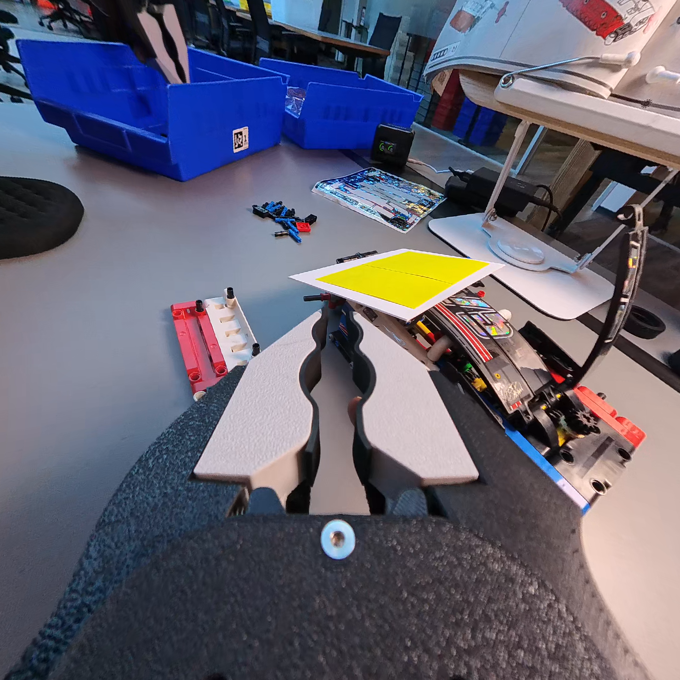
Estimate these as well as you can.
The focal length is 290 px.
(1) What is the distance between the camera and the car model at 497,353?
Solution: Estimated at 16.1 cm.
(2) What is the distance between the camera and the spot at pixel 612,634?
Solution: Estimated at 4.3 cm.
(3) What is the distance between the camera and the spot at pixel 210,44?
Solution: Estimated at 412.3 cm.
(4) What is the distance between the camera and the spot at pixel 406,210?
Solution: Estimated at 43.2 cm.
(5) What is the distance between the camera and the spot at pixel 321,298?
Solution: Estimated at 24.0 cm.
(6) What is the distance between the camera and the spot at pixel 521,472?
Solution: Estimated at 6.4 cm.
